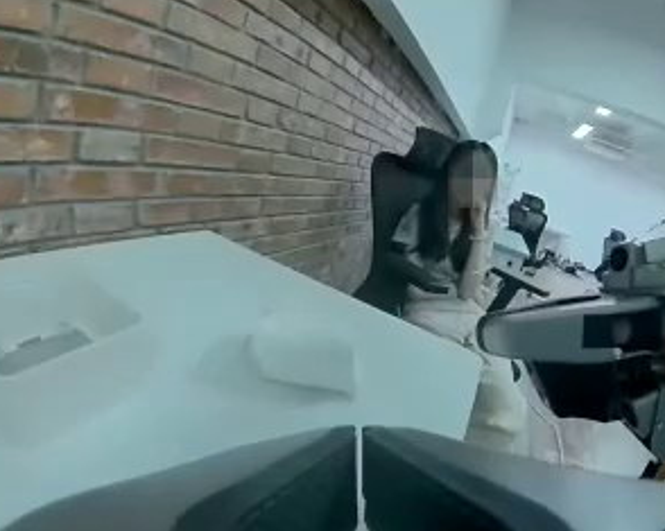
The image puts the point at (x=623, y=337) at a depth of 15 cm.
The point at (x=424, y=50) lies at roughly 111 cm from the camera.
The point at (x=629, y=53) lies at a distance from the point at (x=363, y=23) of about 271 cm.
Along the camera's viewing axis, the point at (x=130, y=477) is 19 cm out.
